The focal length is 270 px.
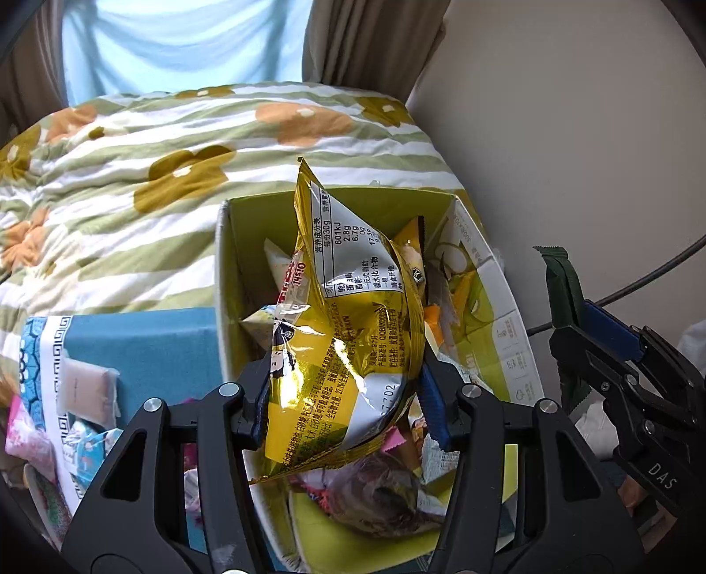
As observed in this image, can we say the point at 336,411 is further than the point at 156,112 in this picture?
No

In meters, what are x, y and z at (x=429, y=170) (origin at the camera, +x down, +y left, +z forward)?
(-0.299, -0.233, 0.764)

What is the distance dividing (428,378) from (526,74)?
0.92m

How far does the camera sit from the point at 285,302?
10.0 cm

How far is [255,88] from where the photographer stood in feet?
2.63

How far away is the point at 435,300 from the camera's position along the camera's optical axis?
12.77 inches

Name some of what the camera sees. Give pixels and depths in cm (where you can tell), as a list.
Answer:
- crowded yellow box [225, 283]: 18.0 cm
- quilt [133, 177]: 51.0 cm
- wall [574, 133]
- crinkly gold bag [349, 327]: 9.1 cm

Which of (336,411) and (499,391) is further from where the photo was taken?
(499,391)

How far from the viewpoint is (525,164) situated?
651mm

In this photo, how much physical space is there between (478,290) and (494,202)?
0.68 m

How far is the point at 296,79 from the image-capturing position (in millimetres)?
1049

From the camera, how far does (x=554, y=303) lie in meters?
0.10

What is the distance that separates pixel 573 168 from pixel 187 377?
88.7cm

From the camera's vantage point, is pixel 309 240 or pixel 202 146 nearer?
pixel 309 240

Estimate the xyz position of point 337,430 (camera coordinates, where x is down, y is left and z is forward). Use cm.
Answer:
(5.1, 0.5, 7.5)

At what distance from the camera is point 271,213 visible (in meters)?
0.22

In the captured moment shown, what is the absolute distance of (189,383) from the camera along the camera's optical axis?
230 mm

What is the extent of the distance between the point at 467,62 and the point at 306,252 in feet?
3.58
